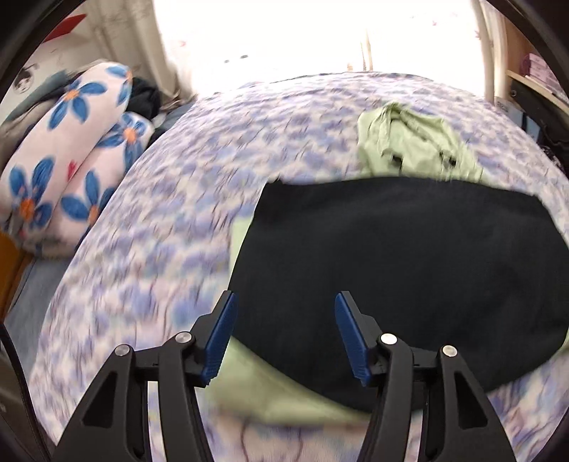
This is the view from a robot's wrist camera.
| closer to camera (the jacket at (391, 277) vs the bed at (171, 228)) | the jacket |
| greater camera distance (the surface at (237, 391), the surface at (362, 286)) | the surface at (362, 286) |
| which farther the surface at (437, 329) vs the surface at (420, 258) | the surface at (420, 258) |
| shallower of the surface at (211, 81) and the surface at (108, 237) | the surface at (108, 237) |
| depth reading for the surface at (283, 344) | 7.0 inches |
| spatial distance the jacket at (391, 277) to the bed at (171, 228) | 13.1 inches |
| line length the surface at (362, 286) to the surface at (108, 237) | 19.1 inches |
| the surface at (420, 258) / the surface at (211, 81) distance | 52.6 inches |
